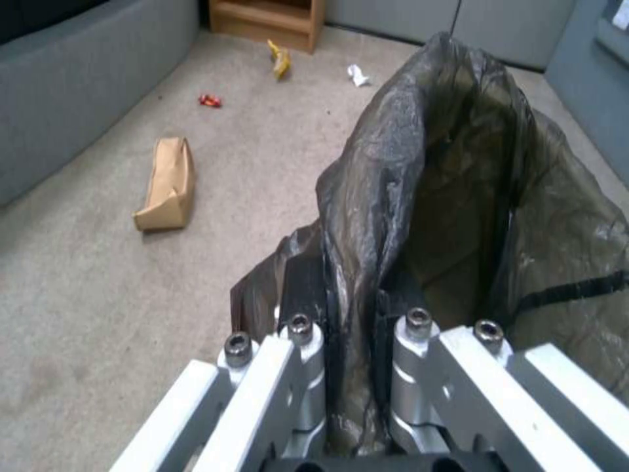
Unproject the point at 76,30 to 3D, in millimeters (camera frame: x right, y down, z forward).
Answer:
(-488, -321, 649)

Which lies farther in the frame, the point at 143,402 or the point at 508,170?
the point at 143,402

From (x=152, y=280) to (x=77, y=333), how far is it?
0.118m

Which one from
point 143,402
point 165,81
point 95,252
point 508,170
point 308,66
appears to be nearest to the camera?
point 508,170

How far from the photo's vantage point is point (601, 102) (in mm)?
1012

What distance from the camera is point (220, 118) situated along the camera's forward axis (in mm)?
870

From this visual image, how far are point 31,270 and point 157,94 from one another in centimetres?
51.2

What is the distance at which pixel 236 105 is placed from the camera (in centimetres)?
92.5

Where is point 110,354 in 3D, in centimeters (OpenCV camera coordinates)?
(-29.5, 12.6, 46.0)

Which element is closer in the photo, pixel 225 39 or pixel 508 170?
pixel 508 170

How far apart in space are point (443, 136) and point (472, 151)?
19mm

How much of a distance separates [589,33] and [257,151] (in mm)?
1211

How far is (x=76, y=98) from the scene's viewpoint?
0.678m

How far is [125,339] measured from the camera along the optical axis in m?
0.475

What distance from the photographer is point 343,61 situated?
120.9 centimetres

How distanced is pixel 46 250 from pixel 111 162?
20.8 cm

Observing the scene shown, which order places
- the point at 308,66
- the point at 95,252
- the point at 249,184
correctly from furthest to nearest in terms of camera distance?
the point at 308,66, the point at 249,184, the point at 95,252

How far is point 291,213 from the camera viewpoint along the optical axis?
668 mm

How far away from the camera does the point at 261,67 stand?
1087mm

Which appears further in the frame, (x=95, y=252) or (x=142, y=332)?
(x=95, y=252)

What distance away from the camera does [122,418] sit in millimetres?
413

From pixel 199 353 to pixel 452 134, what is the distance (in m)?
0.424

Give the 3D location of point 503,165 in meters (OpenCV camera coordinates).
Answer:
(0.104, -0.030, 0.175)
